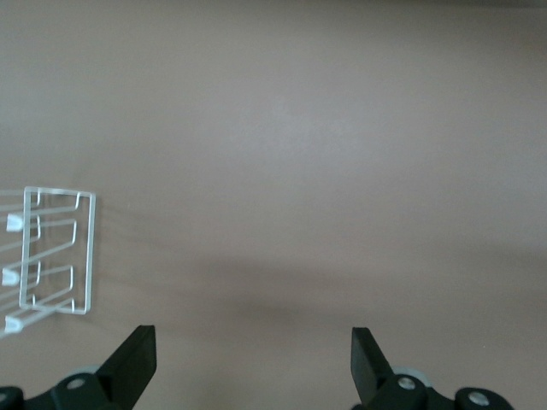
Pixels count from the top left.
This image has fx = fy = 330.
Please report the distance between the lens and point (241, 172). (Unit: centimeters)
59.5cm
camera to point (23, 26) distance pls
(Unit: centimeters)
60.3cm
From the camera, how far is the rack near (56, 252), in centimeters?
62.8cm
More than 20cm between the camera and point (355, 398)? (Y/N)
Y
